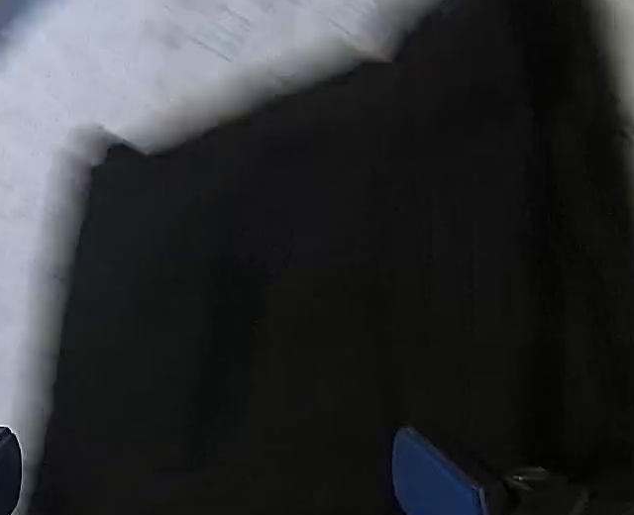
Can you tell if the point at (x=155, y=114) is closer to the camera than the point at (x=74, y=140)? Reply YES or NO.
YES.
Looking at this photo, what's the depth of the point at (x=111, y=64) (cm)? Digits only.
45.4
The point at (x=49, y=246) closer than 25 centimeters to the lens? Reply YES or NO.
NO.
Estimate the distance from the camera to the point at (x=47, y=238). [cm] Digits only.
39.0
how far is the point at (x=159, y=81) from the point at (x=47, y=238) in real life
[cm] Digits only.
10.9
